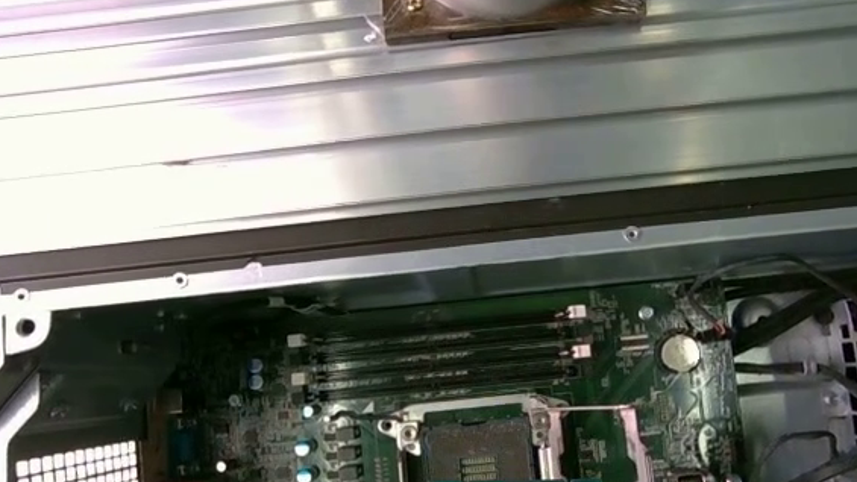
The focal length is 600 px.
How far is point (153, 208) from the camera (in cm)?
36.2
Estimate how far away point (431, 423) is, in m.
0.322
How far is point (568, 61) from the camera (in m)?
0.364
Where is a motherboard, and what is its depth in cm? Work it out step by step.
Position in the image: (320, 428)
Edges: (170, 450), (742, 450)
Size in the image = 742 - 170 = 572 px
Real size ~ 30.4 cm
Distance from the camera = focal length * real size / size in the image = 600 * 30.4 / 572 = 31.9 cm
